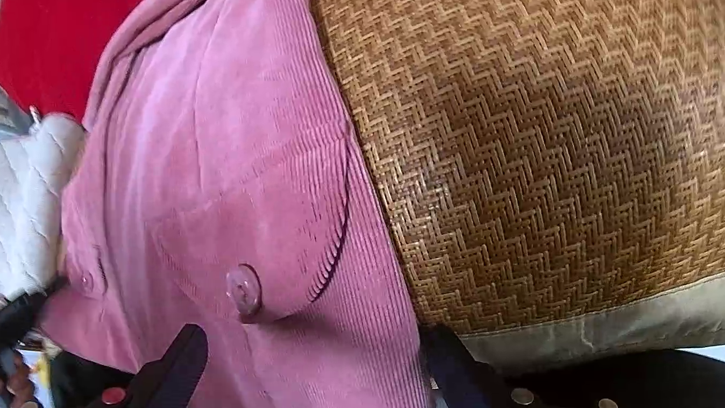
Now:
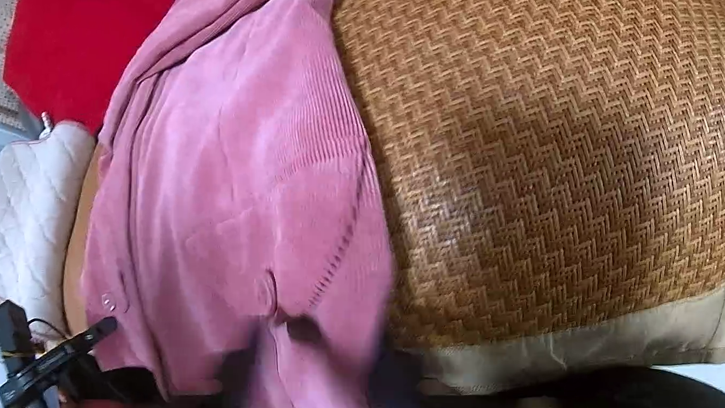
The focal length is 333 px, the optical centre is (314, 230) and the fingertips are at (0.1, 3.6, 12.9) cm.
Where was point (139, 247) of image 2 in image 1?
[119, 236]
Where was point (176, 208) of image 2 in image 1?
[147, 194]
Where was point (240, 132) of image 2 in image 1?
[214, 111]
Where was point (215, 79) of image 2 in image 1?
[190, 56]
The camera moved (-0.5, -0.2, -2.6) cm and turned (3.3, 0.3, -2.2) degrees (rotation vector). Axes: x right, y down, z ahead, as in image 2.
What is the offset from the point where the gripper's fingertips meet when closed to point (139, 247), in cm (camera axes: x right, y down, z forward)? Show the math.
In image 1: (119, 236)
Lens distortion: too large to triangulate
Depth ≈ 21.4 cm
Right of the camera ≈ -12.5 cm
Down from the camera ≈ 1.2 cm
From the fingertips = (right, down, depth) - fingertips = (-12.5, 1.2, 21.4) - (0.1, 3.6, 12.9) = (-12.6, -2.4, 8.5) cm
Would closing now pinch that exact spot? no
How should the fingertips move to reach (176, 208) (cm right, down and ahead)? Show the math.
In image 1: (147, 194)
Lens distortion: too large to triangulate
Depth ≈ 18.8 cm
Right of the camera ≈ -8.3 cm
Down from the camera ≈ -1.3 cm
From the fingertips = (right, down, depth) - fingertips = (-8.3, -1.3, 18.8) - (0.1, 3.6, 12.9) = (-8.4, -4.9, 5.9) cm
Would closing now pinch that exact spot? no
